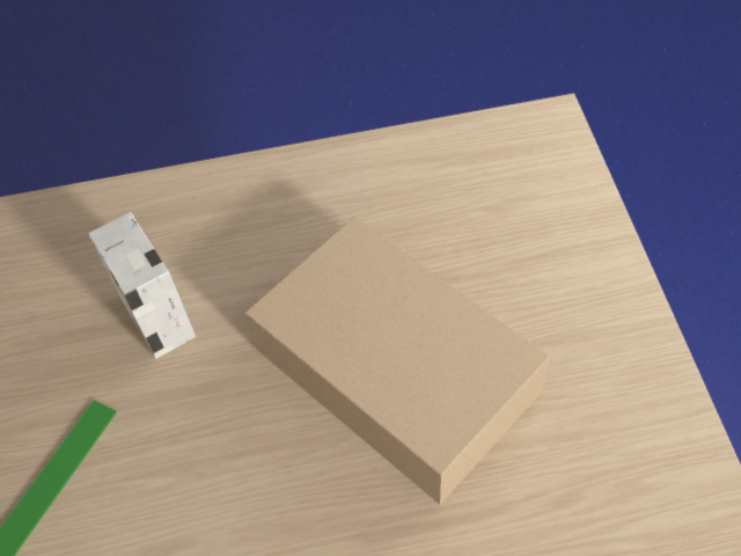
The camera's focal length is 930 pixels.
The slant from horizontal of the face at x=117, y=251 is 0°.
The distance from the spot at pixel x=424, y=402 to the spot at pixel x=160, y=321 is 215 millimeters.
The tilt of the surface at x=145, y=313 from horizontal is 90°.
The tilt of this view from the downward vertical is 34°.
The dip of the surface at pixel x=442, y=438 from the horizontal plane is 0°.
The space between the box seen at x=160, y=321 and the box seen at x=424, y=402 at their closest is 51 millimeters.
